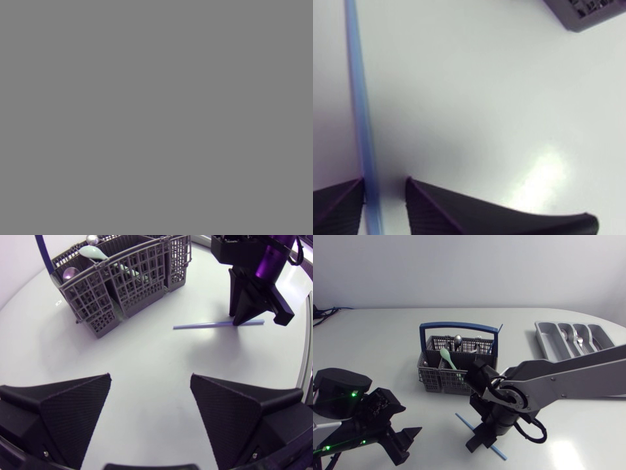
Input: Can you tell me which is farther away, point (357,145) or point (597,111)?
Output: point (597,111)
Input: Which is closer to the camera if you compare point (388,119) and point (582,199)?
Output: point (388,119)
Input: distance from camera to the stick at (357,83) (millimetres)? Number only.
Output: 105
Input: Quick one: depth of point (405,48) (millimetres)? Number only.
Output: 109
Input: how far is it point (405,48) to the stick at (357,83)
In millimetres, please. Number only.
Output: 27
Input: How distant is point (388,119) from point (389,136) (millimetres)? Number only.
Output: 8
